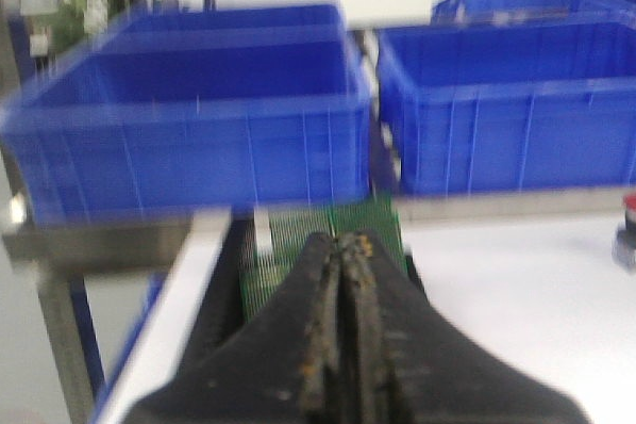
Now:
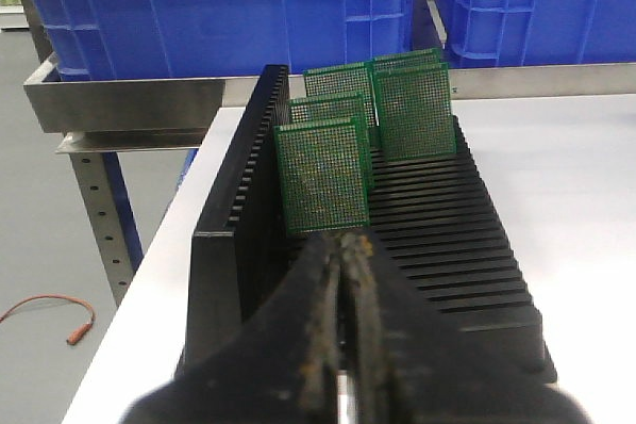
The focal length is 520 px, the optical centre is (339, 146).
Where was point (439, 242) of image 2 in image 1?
hidden
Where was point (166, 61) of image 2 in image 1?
[140, 208]
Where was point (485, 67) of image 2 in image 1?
[436, 196]
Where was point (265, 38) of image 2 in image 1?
[235, 184]
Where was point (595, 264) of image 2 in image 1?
hidden
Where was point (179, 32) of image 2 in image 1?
[154, 184]
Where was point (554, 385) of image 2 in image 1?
out of view
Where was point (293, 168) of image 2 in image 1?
hidden
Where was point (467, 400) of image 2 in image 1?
on the gripper
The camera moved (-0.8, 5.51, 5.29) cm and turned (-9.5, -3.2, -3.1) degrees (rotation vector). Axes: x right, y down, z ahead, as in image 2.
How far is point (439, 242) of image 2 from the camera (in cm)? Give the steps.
In image 1: hidden, so can't triangulate
Depth by eye ≈ 33.7 cm
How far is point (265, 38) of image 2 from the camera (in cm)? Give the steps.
In image 1: (235, 184)
Lens distortion: small
With the camera's turn undone = (235, 184) rotated by (9.5, 3.2, 3.1) degrees = (265, 93)
Shift in y = 93 - 38 = 55 px
Pixels from centre = 93 - 146 = -53 px
Depth = (focal length * move down - pixels from centre * move ahead) / shift = (520 * 5.51 - (-53) * 5.29) / 55 = (2865.2 - (-280.37)) / 55 = 3145.57 / 55 = 57.2 cm
